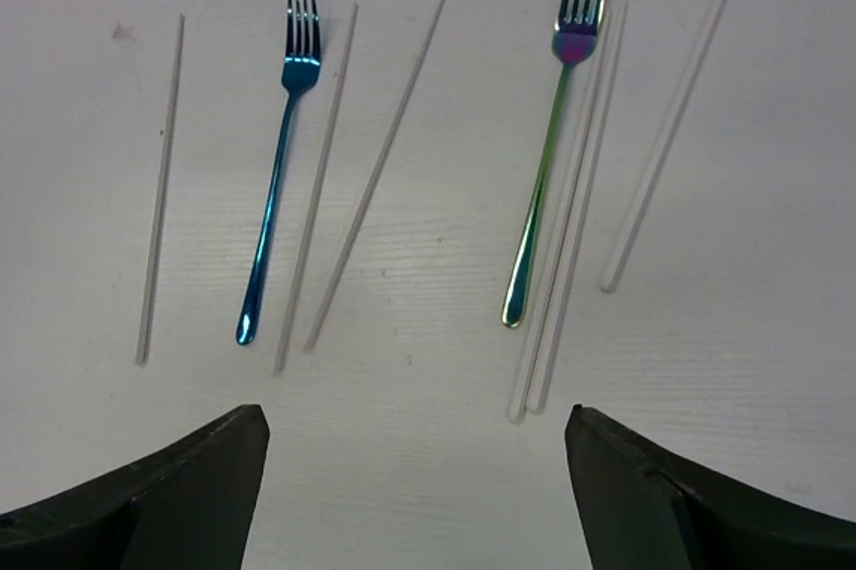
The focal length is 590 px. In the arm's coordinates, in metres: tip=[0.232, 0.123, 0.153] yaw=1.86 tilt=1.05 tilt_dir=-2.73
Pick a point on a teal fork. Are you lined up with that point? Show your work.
Teal fork: at (582, 3)
Spot straight below the gripper: (481, 432)
Offset right in the image: about 0.061 m
Offset up in the image: about 0.233 m
Image right, in the arm's axes = (cos(yaw), sin(yaw)) = (cos(1.86), sin(1.86)) = (-0.285, 0.958)
Image up, in the arm's axes = (-sin(yaw), cos(yaw)) = (-0.958, -0.285)
Move = offset right * image right + offset up * image up = 0.061 * (-0.285, 0.958) + 0.233 * (-0.958, -0.285) = (-0.241, -0.008) m
Goal = tip + move = (0.232, 0.123) + (-0.241, -0.008) = (-0.009, 0.115) m
Distance to move = sqrt((-0.241)^2 + (-0.008)^2) = 0.241 m
Lined up (within 0.02 m)? 0.241 >= 0.02, so no
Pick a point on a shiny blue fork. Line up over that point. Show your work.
Shiny blue fork: at (303, 47)
Spot straight below the gripper: (481, 432)
Offset right in the image: about -0.103 m
Offset up in the image: about 0.230 m
Image right, in the arm's axes = (cos(yaw), sin(yaw)) = (cos(1.86), sin(1.86)) = (-0.285, 0.958)
Image up, in the arm's axes = (-sin(yaw), cos(yaw)) = (-0.958, -0.285)
Move = offset right * image right + offset up * image up = -0.103 * (-0.285, 0.958) + 0.230 * (-0.958, -0.285) = (-0.191, -0.164) m
Goal = tip + move = (0.232, 0.123) + (-0.191, -0.164) = (0.041, -0.041) m
Distance to move = sqrt((-0.191)^2 + (-0.164)^2) = 0.252 m
Lined up to begin with (within 0.02 m)? 0.252 >= 0.02, so no
